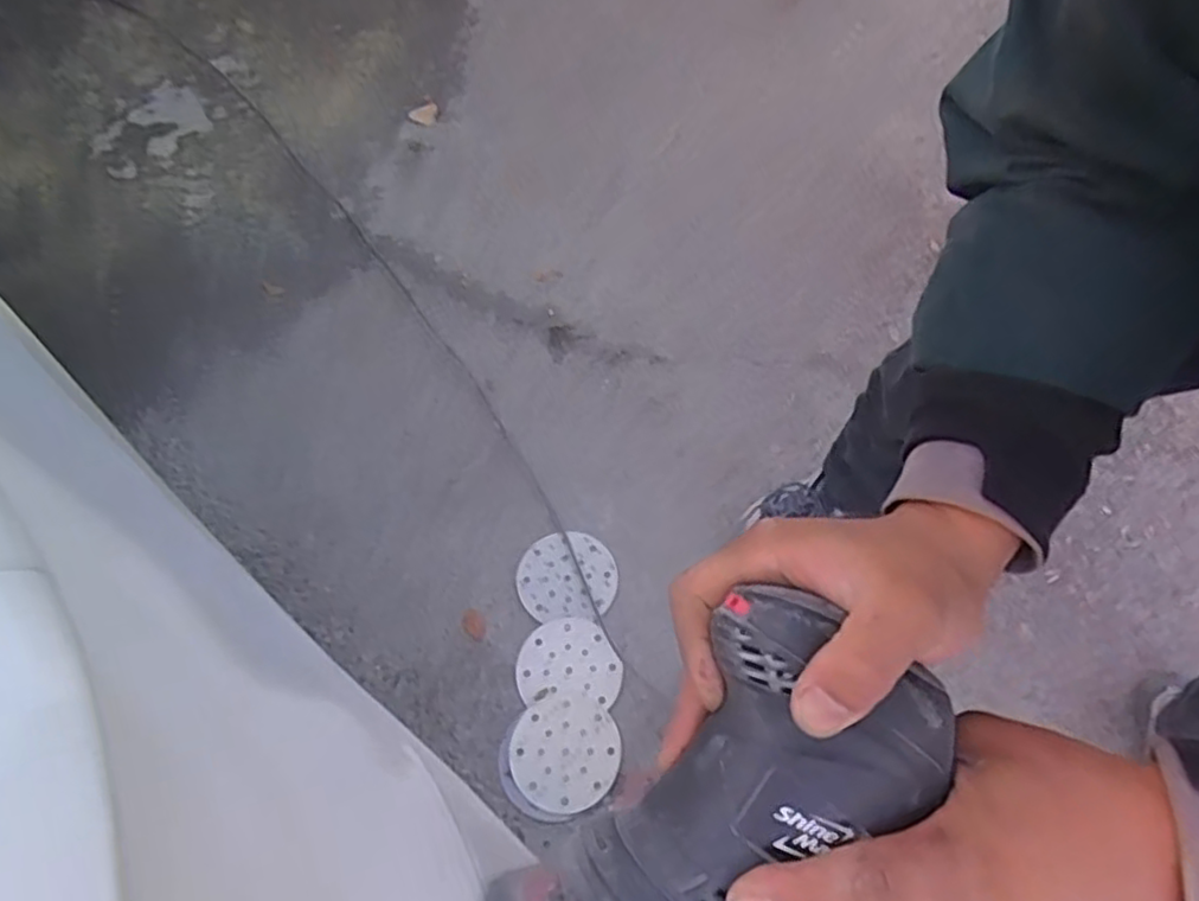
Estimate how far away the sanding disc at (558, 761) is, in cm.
98.5
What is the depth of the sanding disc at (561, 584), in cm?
110.5
